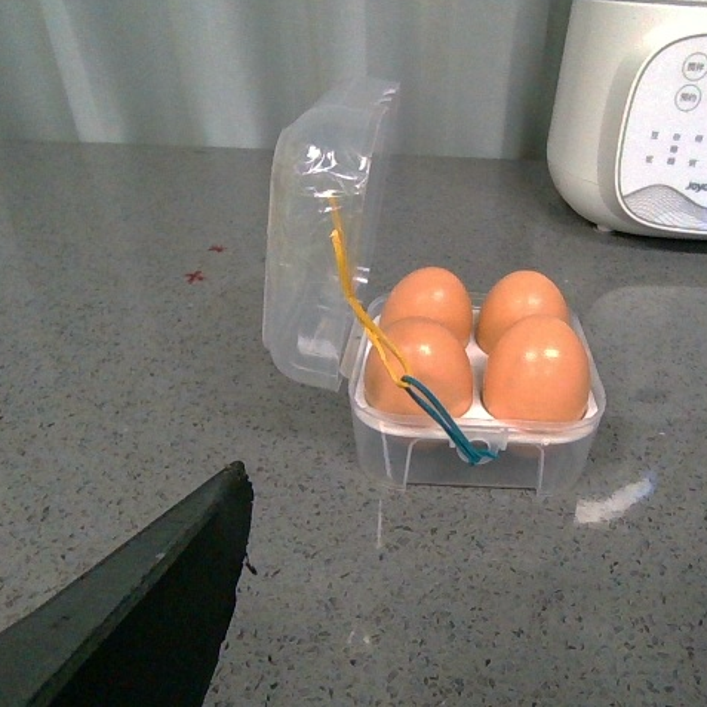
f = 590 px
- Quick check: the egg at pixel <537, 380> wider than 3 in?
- nope
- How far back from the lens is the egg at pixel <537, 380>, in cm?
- ~21.9 cm
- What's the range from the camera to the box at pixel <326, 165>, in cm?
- ~16.8 cm
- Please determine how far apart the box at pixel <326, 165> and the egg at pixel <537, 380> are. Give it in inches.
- ~4.2 in
